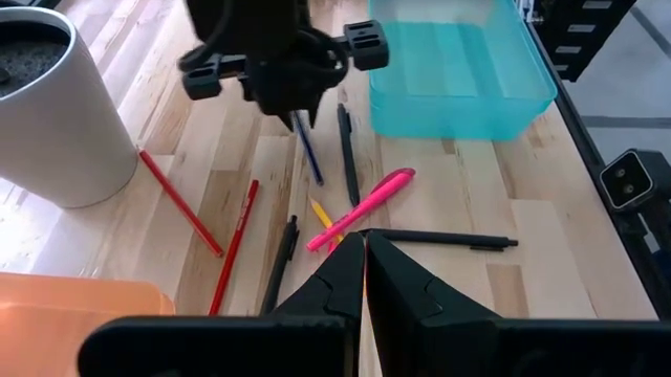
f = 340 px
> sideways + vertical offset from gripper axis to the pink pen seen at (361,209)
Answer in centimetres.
To line the gripper up with the pink pen seen at (361,209) in its own frame, it should move 1.1 cm right and 7.1 cm down.
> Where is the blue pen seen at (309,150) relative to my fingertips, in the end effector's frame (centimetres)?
Using the gripper's own axes, the move from the fingertips to the blue pen seen at (309,150) is 4.2 cm left, 2.9 cm down and 26.7 cm forward.
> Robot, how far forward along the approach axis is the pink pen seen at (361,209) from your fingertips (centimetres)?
About 20.0 cm along the axis.
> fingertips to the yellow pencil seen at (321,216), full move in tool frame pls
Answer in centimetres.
In the tool frame, the offset from the fingertips to the yellow pencil seen at (321,216) is 2.7 cm left, 7.8 cm down and 20.1 cm forward.
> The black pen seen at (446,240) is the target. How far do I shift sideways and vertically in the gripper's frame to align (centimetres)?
The sideways and vertical offset from the gripper's axis to the black pen seen at (446,240) is 8.8 cm right and 9.2 cm down.
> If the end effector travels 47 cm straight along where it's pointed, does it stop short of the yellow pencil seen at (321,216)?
No.
